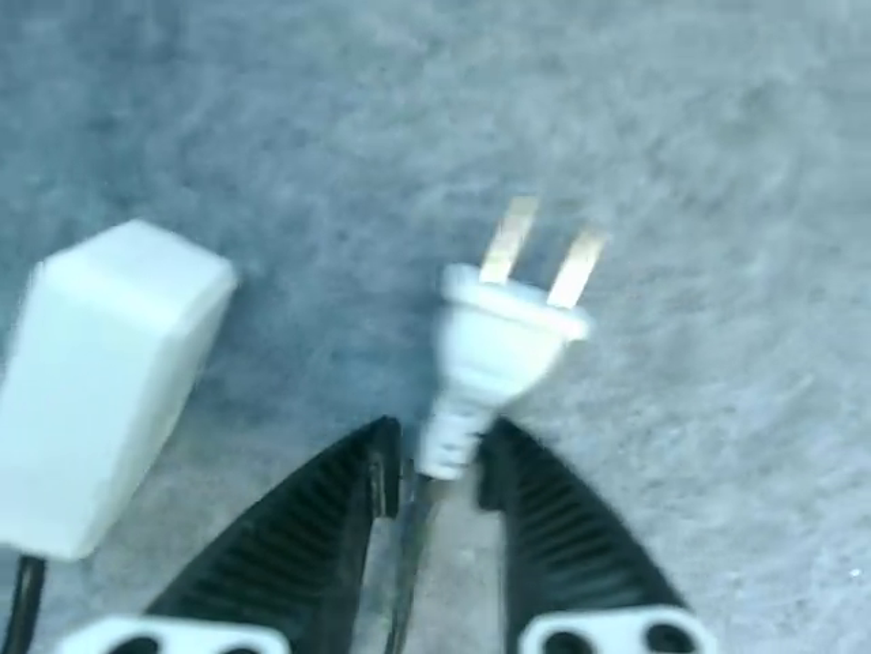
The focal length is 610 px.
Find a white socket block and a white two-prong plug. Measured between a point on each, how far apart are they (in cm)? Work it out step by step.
White socket block: at (109, 382), depth ≈ 8.5 cm
White two-prong plug: at (511, 320), depth ≈ 9.7 cm
Difference in the image plane ≈ 5.7 cm
Depth difference = 9.7 − 8.5 = 1.2 cm
Total distance = √(difference in the image plane² + depth difference²) = √(5.7² + 1.2²) = 5.8 cm
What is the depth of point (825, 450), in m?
0.118
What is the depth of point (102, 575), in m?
0.129
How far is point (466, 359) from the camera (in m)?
0.100
